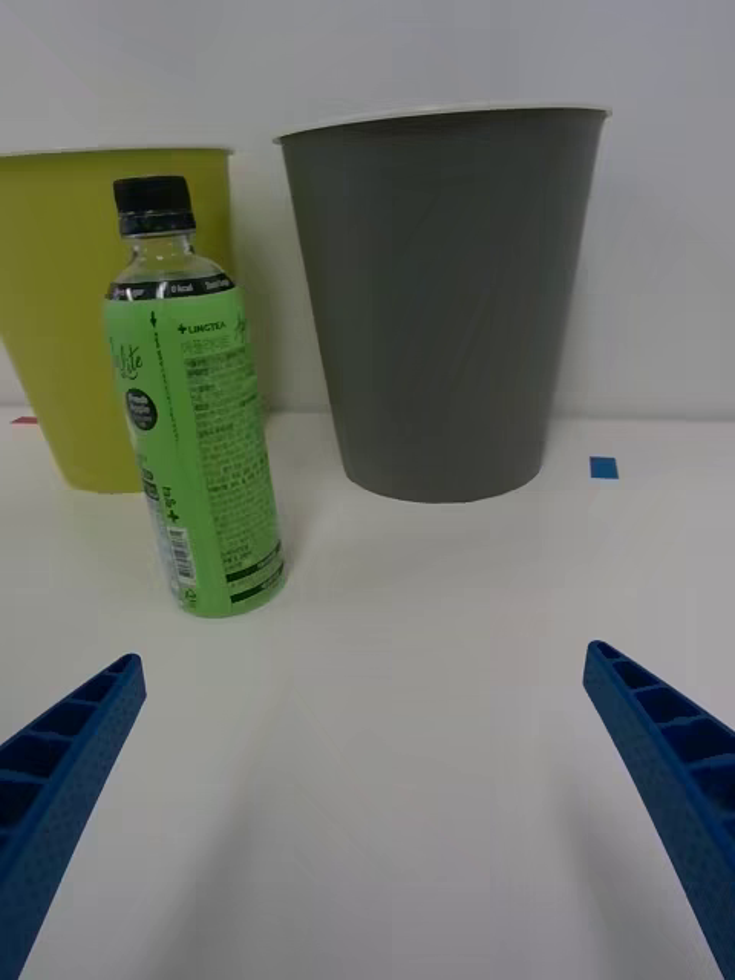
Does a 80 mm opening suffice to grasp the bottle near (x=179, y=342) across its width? Yes
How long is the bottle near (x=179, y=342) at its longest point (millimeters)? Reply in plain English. Best guess, 204 mm.
